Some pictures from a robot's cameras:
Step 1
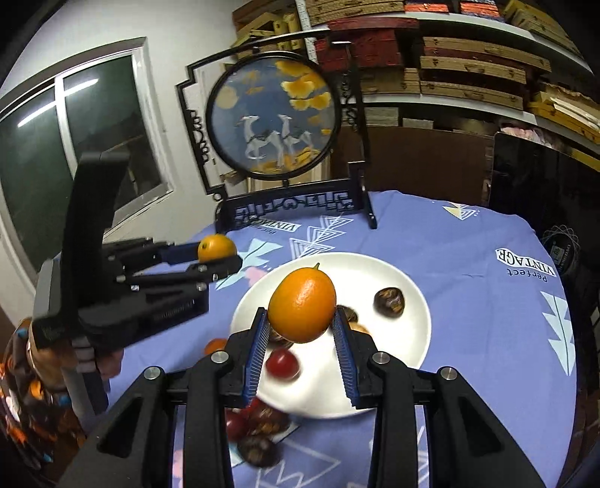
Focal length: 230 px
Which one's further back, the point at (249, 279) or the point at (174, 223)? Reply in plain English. That's the point at (174, 223).
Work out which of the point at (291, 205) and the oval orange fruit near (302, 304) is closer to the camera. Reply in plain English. The nearer one is the oval orange fruit near (302, 304).
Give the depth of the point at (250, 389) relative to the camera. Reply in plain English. The point at (250, 389) sits about 2.6 inches away.
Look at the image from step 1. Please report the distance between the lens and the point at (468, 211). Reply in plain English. 18.5 inches from the camera.
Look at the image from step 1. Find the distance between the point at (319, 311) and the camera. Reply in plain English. About 4.2 inches.
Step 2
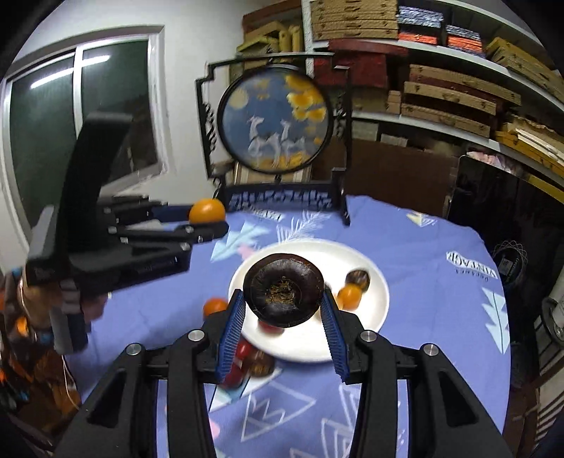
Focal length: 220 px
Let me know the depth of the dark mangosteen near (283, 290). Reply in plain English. About 4.4 inches.
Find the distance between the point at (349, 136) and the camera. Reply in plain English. I'd estimate 19.9 inches.
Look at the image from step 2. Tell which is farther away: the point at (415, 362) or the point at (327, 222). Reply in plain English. The point at (327, 222), by depth.
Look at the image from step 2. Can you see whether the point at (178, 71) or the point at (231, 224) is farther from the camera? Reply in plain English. Looks like the point at (178, 71).
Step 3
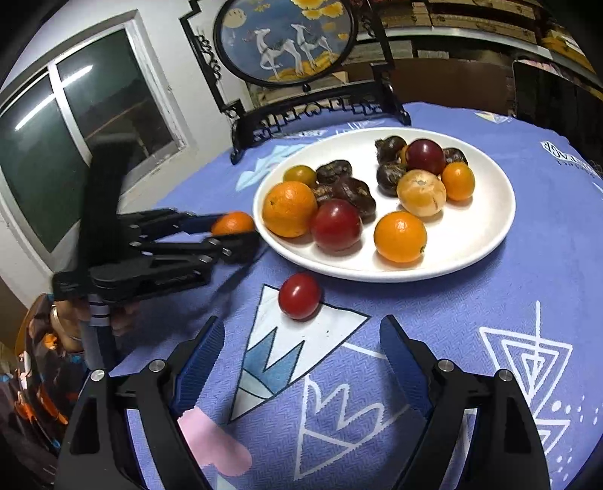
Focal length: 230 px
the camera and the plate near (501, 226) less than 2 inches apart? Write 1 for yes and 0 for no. 0
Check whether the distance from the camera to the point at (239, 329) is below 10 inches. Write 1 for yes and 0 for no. 1
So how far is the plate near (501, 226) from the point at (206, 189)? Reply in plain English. About 17.6 inches, straight-line.
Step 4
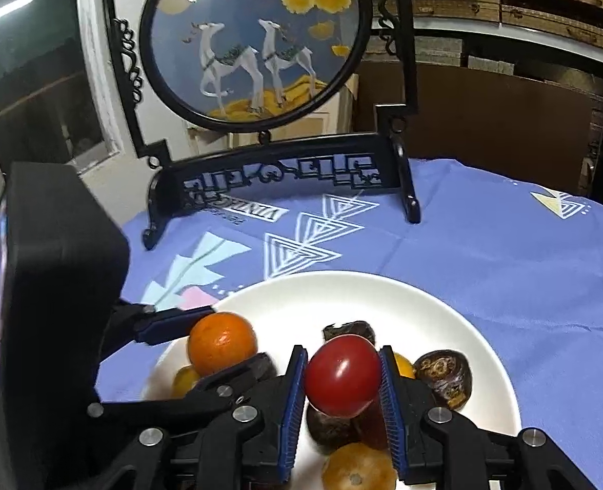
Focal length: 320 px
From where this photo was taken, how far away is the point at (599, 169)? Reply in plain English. Somewhere near 23.7 inches.
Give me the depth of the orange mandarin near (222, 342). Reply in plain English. 6.6 inches, roughly.
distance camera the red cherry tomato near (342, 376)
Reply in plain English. Around 3.8 inches.
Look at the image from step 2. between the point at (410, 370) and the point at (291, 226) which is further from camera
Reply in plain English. The point at (291, 226), by depth.
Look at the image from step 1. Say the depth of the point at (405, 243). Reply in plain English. The depth is 16.6 inches.
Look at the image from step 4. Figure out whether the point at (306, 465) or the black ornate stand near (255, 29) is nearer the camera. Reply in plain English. The point at (306, 465), I think.
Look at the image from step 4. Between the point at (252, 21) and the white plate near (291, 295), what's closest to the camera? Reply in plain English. The nearer one is the white plate near (291, 295).
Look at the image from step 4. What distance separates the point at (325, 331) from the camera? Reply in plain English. 8.4 inches, roughly.
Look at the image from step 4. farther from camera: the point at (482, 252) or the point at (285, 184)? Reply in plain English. The point at (285, 184) is deeper.
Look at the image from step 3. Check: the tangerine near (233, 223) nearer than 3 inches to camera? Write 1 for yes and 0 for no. 0
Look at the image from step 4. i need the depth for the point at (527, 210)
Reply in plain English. Maybe 14.0 inches.
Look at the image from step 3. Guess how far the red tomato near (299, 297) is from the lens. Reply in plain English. It's about 5.7 inches away.
